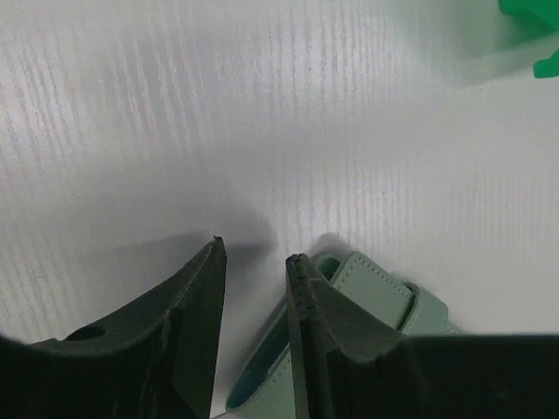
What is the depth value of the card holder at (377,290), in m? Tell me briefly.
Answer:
Looks like 0.176 metres.
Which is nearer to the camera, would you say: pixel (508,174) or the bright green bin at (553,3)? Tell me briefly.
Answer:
The bright green bin at (553,3).
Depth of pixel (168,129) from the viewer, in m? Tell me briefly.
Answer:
0.141 metres.
